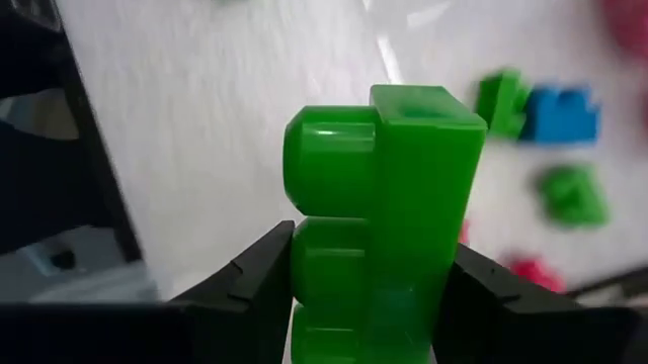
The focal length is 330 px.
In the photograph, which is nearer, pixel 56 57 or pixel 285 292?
pixel 285 292

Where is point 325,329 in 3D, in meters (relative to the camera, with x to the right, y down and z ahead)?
(0.000, 0.039, 0.087)

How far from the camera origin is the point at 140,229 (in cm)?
32.8

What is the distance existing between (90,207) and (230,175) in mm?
144

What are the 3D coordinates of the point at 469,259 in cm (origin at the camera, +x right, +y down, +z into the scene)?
(3.4, 1.8, 7.5)

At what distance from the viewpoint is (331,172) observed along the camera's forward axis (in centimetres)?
7.3

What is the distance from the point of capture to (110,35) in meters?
0.312

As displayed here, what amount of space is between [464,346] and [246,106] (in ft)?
0.973

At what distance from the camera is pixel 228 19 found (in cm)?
31.8

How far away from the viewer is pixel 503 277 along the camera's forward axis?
66 mm

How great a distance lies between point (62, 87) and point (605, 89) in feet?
1.823

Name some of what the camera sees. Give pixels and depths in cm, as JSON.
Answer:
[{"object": "green block", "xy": [390, 216], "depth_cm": 7.2}]

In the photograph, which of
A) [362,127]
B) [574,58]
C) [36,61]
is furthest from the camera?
[574,58]

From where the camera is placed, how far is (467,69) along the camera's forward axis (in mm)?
336

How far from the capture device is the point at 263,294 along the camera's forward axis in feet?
0.207

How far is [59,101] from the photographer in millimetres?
315

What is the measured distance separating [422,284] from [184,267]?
31.0 centimetres

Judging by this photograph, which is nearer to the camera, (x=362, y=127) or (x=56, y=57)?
(x=362, y=127)
